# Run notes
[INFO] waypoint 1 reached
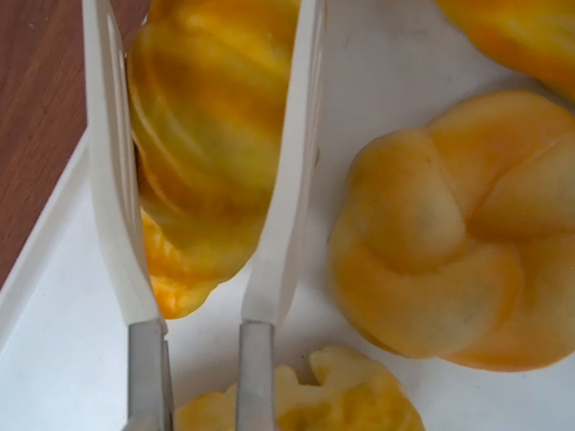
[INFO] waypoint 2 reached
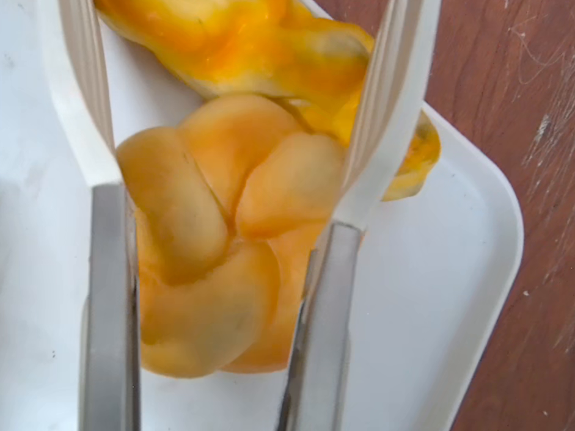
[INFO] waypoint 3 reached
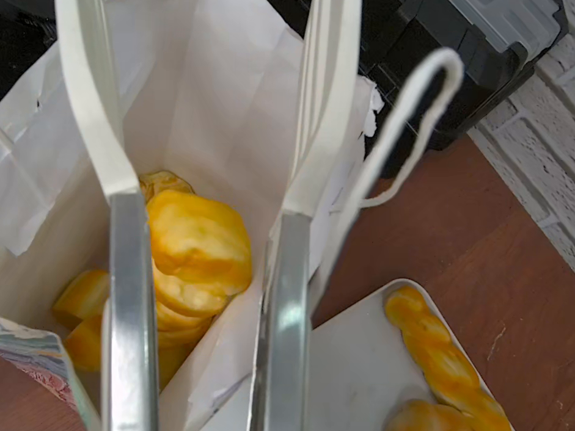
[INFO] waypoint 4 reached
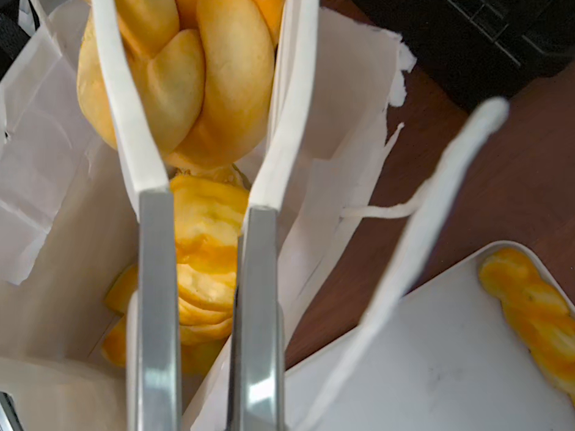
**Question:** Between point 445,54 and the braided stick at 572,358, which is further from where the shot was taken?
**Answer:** point 445,54

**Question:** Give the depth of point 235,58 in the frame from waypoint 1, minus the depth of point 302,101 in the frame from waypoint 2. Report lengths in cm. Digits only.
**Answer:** -3.2

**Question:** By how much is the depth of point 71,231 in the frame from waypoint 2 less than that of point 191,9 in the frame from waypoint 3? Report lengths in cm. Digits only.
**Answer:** 10.5

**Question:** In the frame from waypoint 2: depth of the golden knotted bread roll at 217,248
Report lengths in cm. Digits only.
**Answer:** 12.2

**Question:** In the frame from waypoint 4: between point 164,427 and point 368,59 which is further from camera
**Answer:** point 368,59

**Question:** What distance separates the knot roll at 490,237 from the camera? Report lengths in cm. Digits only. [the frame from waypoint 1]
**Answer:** 14.6

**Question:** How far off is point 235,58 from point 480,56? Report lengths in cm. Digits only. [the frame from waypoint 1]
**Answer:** 9.6

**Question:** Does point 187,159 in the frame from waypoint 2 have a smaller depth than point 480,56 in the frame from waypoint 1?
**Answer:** Yes.

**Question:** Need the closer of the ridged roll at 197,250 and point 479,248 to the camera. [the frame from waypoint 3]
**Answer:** ridged roll at 197,250

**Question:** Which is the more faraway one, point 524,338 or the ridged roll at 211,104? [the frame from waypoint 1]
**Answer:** point 524,338

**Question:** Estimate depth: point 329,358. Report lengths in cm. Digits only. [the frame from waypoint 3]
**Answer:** 44.1

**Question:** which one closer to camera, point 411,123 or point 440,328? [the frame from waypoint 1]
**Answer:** point 440,328

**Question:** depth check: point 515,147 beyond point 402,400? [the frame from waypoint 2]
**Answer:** Yes.

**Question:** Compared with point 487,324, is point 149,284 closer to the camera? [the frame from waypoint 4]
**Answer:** Yes.

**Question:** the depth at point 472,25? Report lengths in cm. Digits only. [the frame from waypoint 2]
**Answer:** 22.8

